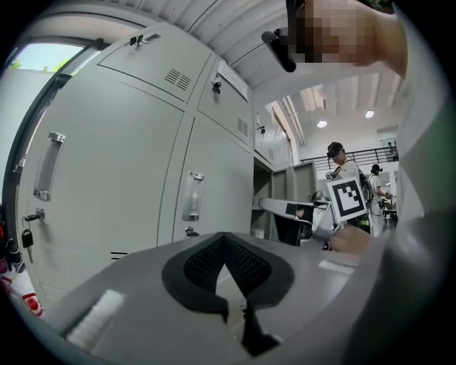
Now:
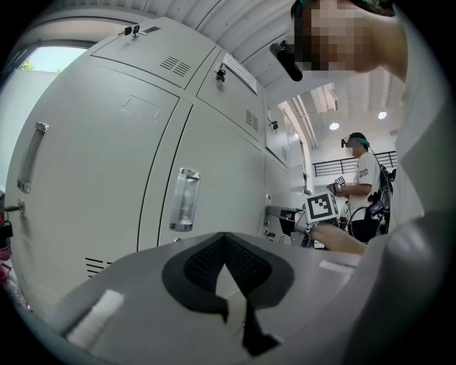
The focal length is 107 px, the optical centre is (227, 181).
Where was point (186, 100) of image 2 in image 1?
moved
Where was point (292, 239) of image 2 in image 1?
hidden
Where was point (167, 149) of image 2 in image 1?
moved
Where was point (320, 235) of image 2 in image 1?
hidden
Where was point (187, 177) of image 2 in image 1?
moved
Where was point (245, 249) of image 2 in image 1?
on the gripper
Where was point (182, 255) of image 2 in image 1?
on the gripper
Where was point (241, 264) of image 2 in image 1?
on the gripper
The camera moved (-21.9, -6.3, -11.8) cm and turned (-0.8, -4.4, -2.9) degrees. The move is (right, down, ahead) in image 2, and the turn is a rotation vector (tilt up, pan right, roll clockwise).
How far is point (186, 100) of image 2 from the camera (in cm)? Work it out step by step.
Match in image 1: it moved, so can't triangulate
Estimated depth ≈ 18.9 cm
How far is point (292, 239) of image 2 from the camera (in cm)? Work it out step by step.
Match in image 1: hidden, so can't triangulate
Estimated depth ≈ 24.5 cm
